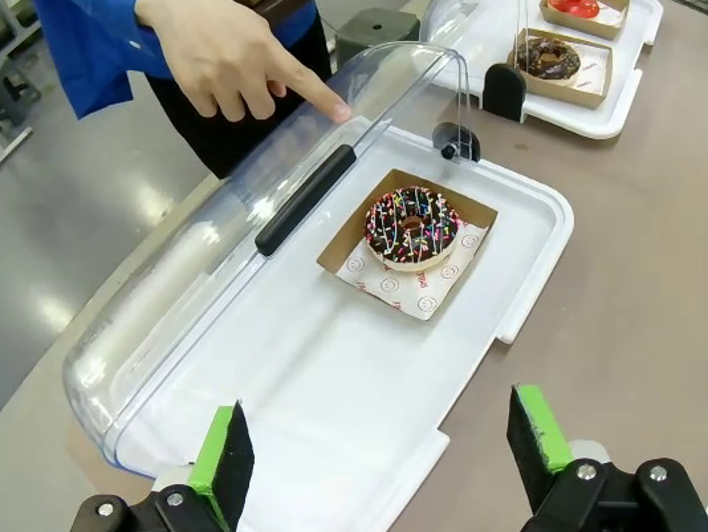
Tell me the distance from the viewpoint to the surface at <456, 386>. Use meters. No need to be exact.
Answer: About 0.41 meters from the camera.
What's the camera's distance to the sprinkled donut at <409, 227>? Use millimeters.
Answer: Roughly 485 millimeters from the viewpoint.
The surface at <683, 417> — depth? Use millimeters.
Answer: Estimated at 360 millimeters.
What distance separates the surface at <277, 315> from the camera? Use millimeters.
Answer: I'd say 484 millimeters.
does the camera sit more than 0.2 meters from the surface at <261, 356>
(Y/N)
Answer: Y
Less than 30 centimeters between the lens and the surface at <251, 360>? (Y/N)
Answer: N
